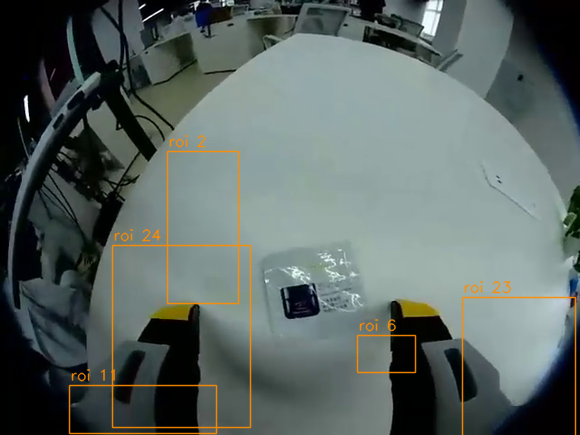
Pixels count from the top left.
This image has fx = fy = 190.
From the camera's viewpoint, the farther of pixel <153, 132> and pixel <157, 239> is pixel <153, 132>.
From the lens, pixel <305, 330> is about 11 centimetres away.
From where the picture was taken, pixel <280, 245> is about 14 centimetres away.
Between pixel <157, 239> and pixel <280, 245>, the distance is 12 centimetres.
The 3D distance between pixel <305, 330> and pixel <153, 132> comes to 192 centimetres.
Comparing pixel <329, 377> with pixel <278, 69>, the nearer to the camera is pixel <329, 377>.
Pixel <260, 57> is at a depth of 32 centimetres.
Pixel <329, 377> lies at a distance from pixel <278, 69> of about 42 centimetres.
